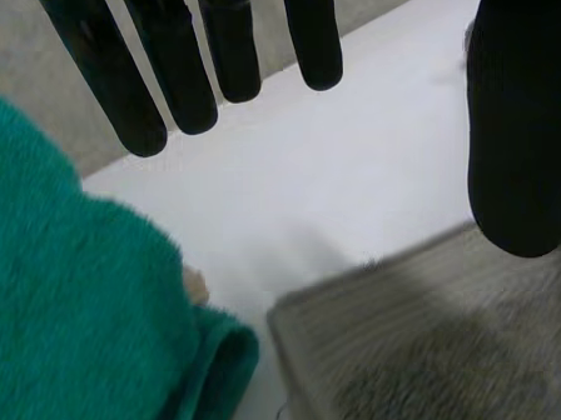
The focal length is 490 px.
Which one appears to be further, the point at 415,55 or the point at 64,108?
the point at 64,108

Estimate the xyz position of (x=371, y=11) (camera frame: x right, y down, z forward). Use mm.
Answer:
(135, -295, 713)

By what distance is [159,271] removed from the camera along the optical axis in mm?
200

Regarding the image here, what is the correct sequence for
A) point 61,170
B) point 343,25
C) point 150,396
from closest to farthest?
1. point 150,396
2. point 61,170
3. point 343,25

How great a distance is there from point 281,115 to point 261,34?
226mm

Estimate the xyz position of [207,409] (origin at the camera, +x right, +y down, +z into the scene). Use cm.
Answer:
(-2.9, 7.9, 19.8)

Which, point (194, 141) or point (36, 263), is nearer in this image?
point (36, 263)

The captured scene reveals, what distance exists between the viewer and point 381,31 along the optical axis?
626 millimetres

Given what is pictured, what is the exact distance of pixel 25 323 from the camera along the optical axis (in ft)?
0.604

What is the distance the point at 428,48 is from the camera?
47.9cm

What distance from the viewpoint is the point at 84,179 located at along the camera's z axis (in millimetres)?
654

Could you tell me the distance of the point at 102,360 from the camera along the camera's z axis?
17.9cm

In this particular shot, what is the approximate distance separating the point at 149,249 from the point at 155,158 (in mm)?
391

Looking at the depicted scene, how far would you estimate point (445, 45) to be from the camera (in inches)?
18.28

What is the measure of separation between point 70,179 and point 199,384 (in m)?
0.102

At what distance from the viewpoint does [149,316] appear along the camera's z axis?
0.624 ft

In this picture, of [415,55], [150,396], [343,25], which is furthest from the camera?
[343,25]

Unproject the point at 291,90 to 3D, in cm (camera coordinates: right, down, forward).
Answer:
(1.3, -13.9, 56.6)

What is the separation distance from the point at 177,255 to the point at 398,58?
374mm

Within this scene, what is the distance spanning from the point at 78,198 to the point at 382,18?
2.014 ft

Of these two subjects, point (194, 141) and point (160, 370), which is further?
point (194, 141)

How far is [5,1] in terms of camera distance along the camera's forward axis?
56.2 cm

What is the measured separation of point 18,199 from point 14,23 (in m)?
0.468
